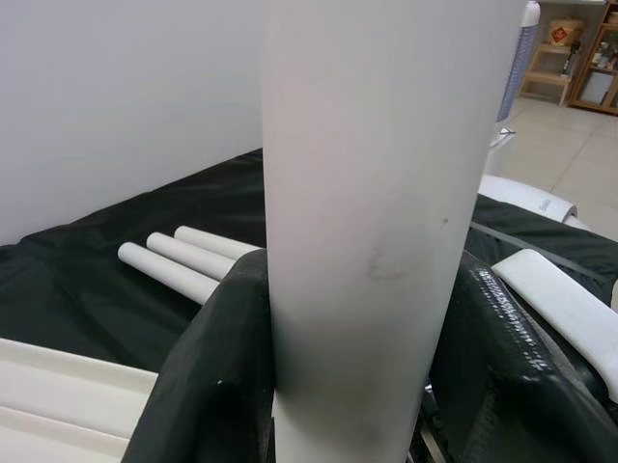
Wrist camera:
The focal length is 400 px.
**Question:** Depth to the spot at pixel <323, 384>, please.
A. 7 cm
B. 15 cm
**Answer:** A. 7 cm

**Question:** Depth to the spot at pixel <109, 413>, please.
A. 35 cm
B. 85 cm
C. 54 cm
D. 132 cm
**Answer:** A. 35 cm

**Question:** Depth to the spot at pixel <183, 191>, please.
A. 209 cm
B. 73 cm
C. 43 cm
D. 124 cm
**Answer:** B. 73 cm

